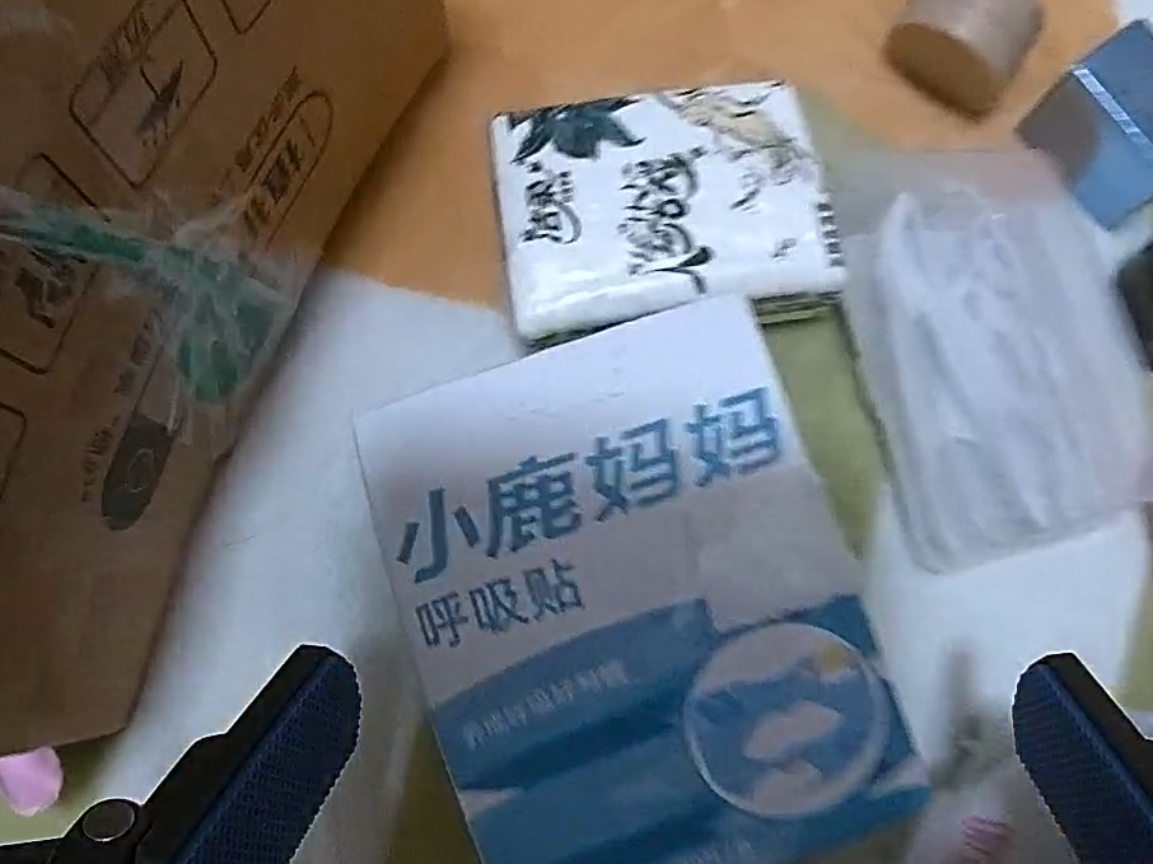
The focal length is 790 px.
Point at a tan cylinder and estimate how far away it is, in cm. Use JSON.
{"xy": [965, 27], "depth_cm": 15.8}
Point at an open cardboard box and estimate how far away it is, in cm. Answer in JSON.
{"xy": [55, 269], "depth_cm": 6.8}
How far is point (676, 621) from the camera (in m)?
0.107
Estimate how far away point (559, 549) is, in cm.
10.9
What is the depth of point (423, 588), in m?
0.107
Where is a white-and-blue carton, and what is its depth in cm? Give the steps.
Position in the image: (640, 638)
Edges: (422, 691), (847, 549)
Apparent size = √((847 - 422)² + (691 - 549)²) = 448 px
Actual size ≈ 6.4 cm
Distance = focal length × actual size / apparent size = 790 × 6.4 / 448 = 11.3 cm
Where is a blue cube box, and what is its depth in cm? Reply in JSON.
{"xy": [1124, 122], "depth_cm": 15.4}
